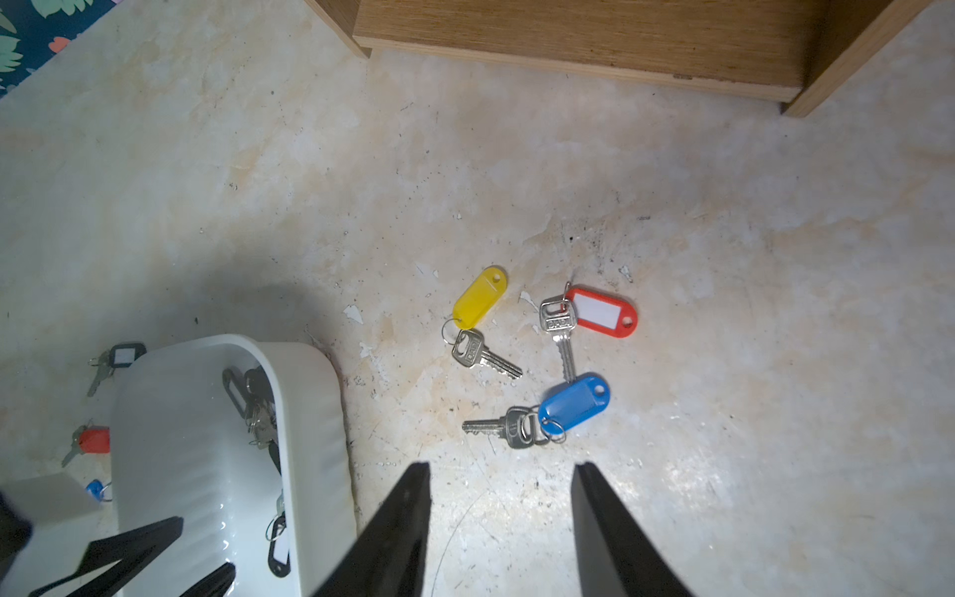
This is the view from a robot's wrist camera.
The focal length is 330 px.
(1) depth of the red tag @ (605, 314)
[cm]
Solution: 21.4 cm
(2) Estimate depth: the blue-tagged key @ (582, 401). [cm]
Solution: 21.3 cm
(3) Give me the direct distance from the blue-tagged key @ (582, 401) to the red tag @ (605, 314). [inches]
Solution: 2.1 in
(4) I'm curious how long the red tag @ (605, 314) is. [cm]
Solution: 3.9 cm
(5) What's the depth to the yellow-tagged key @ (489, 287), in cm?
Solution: 23.6 cm
